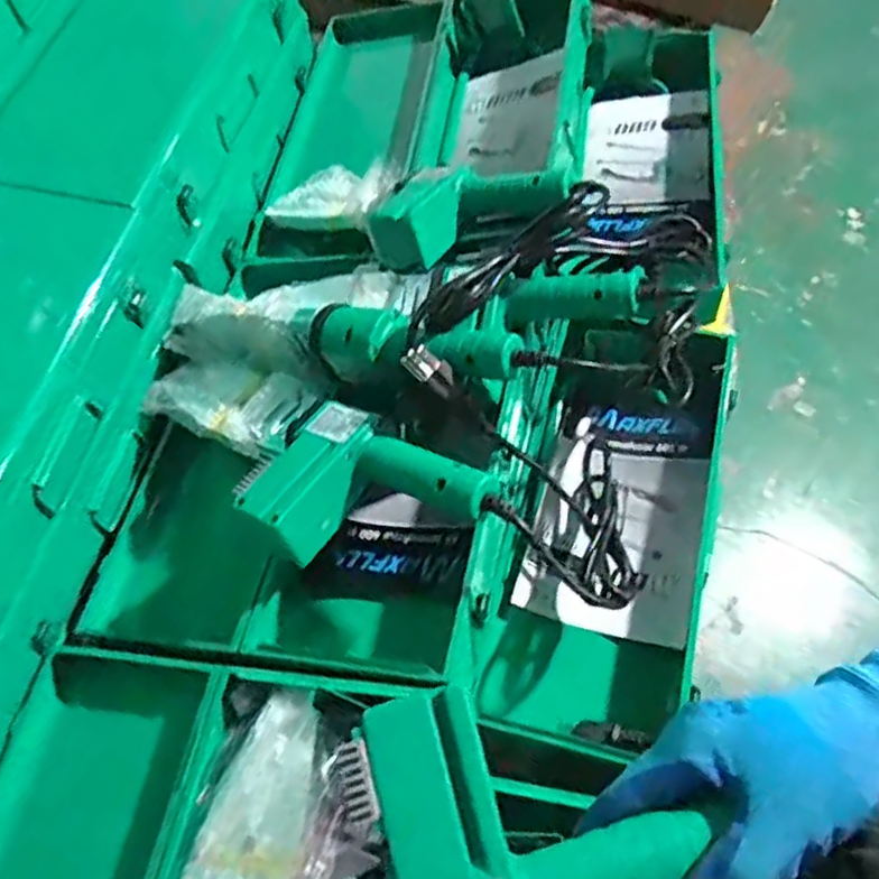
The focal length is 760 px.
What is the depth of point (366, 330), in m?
0.552
